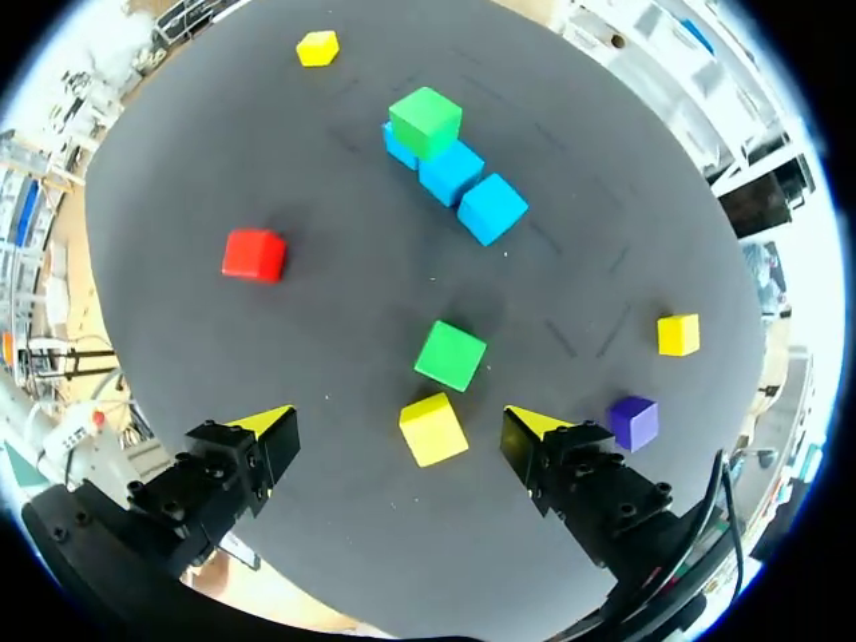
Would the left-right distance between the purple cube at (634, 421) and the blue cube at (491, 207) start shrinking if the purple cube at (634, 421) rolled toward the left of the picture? Yes.
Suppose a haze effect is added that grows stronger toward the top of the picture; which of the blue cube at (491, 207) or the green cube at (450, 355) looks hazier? The blue cube.
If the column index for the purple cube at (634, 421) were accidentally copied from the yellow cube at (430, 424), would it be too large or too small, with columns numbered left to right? Too small.
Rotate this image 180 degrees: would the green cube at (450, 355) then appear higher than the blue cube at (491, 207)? Yes.
